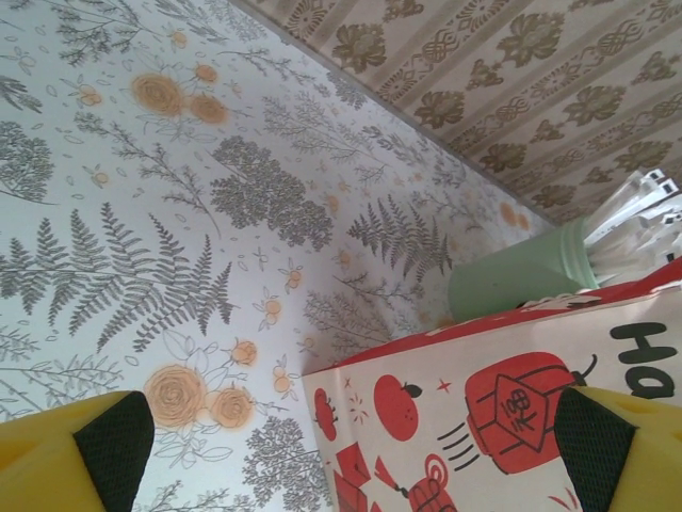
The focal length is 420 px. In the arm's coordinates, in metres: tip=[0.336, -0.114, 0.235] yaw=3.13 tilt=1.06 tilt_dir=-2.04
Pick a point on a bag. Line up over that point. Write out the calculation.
Bag: pixel (434, 420)
Spot straight below the gripper: (132, 439)
Gap right in the image ≈ 0.119 m
Gap up in the image ≈ 0.006 m
Image right, in the arm's axes = (cos(yaw), sin(yaw)) = (cos(3.13), sin(3.13)) = (-1.000, 0.012)
Image up, in the arm's axes = (-sin(yaw), cos(yaw)) = (-0.012, -1.000)
Move = gap right × image right + gap up × image up = 0.119 × (-1.000, 0.012) + 0.006 × (-0.012, -1.000) = (-0.119, -0.005) m
New position = tip + move = (0.336, -0.114) + (-0.119, -0.005) = (0.217, -0.119) m
Distance to move = √((-0.119)² + (-0.005)²) = 0.119 m
Already lined up (within 0.02 m)? 0.119 ≥ 0.02, so no
